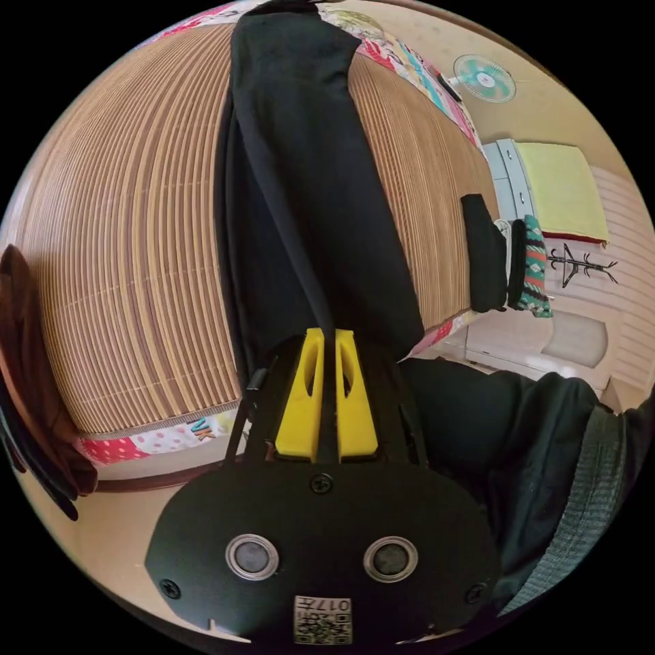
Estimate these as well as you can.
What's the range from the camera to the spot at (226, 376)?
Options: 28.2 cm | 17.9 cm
17.9 cm
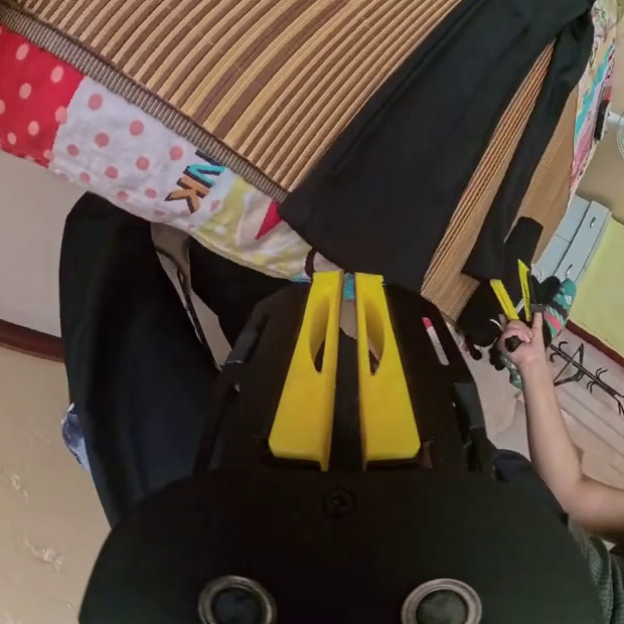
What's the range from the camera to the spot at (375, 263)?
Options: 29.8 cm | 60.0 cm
29.8 cm
